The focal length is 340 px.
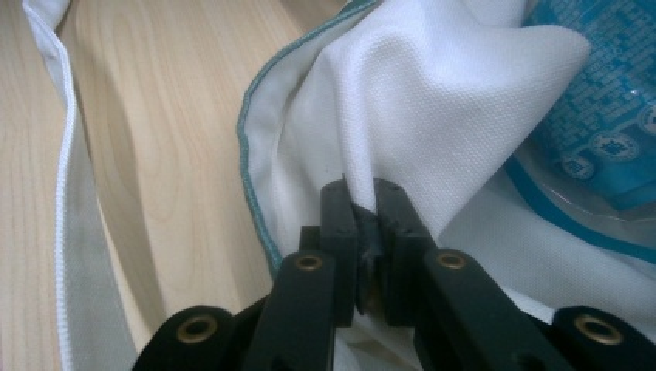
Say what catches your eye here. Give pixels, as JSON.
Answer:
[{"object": "bag", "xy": [432, 93]}, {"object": "pack", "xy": [604, 116]}]

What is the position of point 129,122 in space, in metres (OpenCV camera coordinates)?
(-0.095, -0.030, 0.160)

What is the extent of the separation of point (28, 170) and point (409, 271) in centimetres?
16.8

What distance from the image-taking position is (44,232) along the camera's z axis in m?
0.13

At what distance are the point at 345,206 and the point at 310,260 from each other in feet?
0.07

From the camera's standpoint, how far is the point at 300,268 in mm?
69

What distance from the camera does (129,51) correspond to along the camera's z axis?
0.582 ft

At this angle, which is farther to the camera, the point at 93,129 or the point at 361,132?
the point at 93,129

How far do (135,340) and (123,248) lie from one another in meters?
0.05

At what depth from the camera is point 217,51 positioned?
0.18m

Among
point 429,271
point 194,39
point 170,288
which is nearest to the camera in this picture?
point 429,271

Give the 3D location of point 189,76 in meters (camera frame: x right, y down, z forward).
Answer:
(-0.071, -0.056, 0.172)

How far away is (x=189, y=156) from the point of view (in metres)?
0.15

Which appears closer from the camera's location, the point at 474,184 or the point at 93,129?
the point at 474,184

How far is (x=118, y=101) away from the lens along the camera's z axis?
0.17 m

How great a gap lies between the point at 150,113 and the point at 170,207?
51mm

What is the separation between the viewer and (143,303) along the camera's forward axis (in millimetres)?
129

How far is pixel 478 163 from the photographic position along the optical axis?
0.09 m
